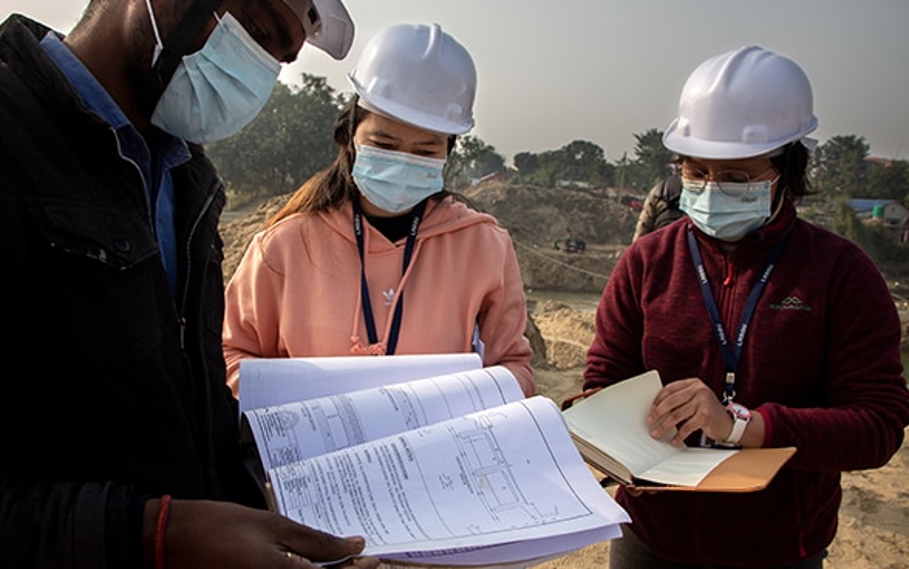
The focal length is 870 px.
- teleop here, will the white face mask at 217,85 fit between the pads at 0.2 metres open? Yes or no?
= Yes.
- How far is the printed form page at 455,486 from the white face mask at 217,85? Use m. Digits only.
= 0.56
- closer one? the white face mask at 217,85 / the blue lanyard at 745,314
= white face mask
- which of the printed form page at 455,486 and the open document at 653,458 does the camera see from farther away
= open document
- How long is it, the open document at 653,458? Use m. Digits only.
= 0.29
